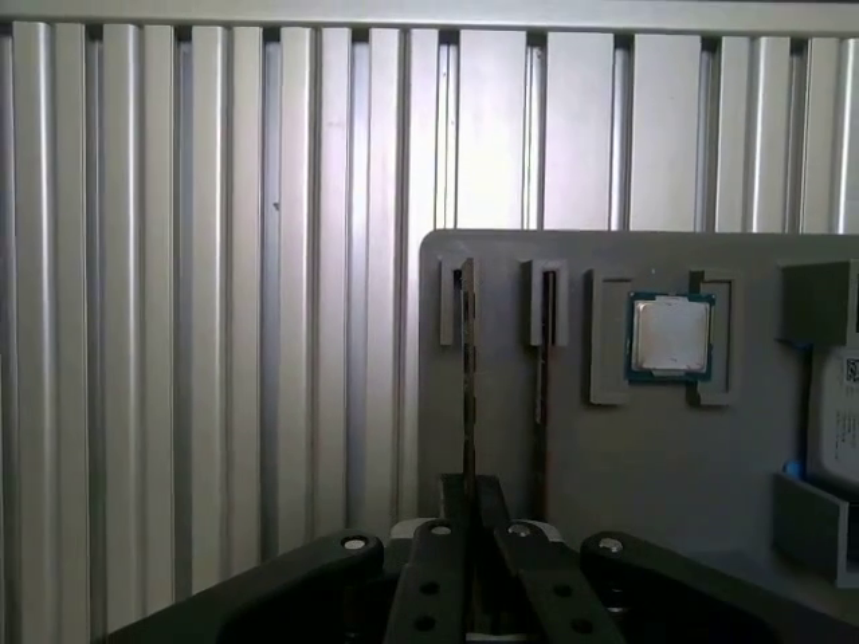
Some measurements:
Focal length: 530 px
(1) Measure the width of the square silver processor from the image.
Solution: 3.2 cm.
